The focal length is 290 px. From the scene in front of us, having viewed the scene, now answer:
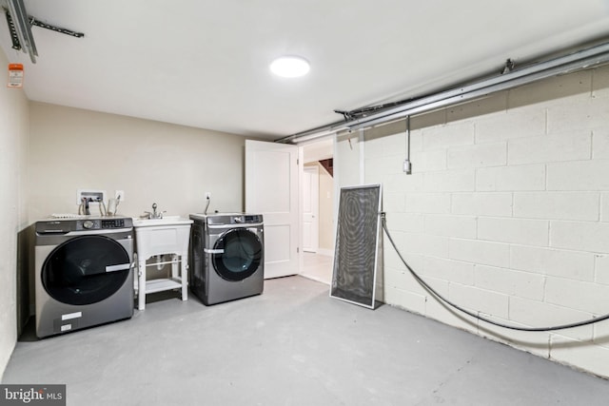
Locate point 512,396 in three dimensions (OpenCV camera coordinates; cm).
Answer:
(121, 113, 167)

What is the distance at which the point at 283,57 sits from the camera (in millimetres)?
2002

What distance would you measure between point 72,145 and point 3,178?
146 cm

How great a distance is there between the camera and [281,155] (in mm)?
4352

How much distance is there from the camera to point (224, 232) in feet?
10.6

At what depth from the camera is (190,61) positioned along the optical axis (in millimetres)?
2072

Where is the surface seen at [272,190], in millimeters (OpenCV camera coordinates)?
(-472, -183, 4273)

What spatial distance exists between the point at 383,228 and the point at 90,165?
10.8 ft

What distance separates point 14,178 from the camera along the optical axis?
2.17 m

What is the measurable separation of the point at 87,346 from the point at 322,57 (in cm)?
279

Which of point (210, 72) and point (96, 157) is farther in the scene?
point (96, 157)

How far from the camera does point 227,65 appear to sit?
83.6 inches

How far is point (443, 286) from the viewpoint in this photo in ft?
8.75

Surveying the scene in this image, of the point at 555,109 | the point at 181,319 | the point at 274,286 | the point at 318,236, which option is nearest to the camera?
the point at 555,109

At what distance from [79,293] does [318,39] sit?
2.78m

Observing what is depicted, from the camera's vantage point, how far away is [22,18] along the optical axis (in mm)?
1425

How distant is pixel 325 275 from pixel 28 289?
348cm

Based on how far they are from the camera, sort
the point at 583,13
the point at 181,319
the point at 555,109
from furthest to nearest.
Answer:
the point at 181,319 > the point at 555,109 > the point at 583,13

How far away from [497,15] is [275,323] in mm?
2729

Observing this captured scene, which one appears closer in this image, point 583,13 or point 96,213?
point 583,13

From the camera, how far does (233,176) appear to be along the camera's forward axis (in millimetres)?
4277

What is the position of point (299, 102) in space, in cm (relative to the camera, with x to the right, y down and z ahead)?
(-5, -102, 291)

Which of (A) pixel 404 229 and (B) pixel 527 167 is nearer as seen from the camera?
(B) pixel 527 167
